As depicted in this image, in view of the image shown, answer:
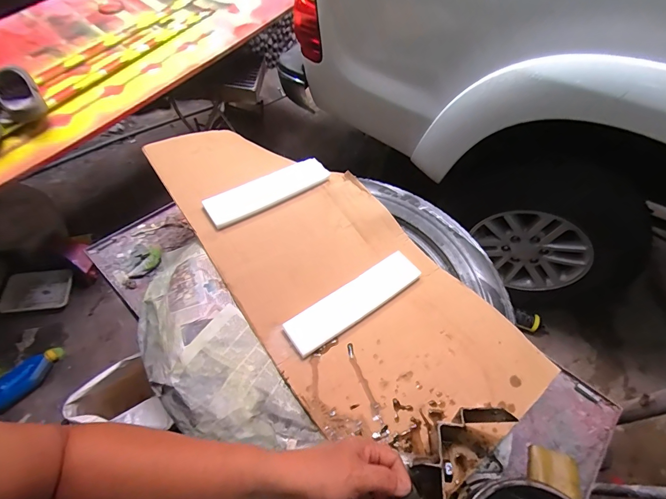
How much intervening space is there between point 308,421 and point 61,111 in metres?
1.234

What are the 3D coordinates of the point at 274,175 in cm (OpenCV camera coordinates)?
(-13.5, -17.1, 80.3)

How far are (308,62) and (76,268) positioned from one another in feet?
4.619

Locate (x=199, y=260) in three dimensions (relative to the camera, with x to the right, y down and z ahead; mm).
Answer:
(-259, 21, 675)

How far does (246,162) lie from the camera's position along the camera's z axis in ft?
2.704

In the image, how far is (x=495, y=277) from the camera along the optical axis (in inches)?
27.83

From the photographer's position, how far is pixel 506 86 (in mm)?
995

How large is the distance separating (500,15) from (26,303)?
2.277 metres

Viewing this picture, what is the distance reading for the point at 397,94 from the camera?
1.555m

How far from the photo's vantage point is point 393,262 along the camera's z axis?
72.7cm

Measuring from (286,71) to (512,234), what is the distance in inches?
45.08

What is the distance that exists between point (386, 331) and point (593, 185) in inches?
38.16

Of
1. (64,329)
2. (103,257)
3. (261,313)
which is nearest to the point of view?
(261,313)

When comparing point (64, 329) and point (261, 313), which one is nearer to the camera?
point (261, 313)

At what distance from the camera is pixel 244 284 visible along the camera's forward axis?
26.48 inches

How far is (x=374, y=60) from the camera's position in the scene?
1.377m

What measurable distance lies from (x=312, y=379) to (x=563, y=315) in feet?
5.130

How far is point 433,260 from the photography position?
2.476ft

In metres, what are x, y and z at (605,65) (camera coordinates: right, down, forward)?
(0.689, -0.466, 0.879)

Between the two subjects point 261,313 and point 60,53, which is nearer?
point 261,313

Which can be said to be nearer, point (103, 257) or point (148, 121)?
point (103, 257)

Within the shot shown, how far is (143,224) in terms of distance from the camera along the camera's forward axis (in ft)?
3.293

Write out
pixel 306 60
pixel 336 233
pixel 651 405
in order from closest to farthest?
pixel 336 233, pixel 651 405, pixel 306 60
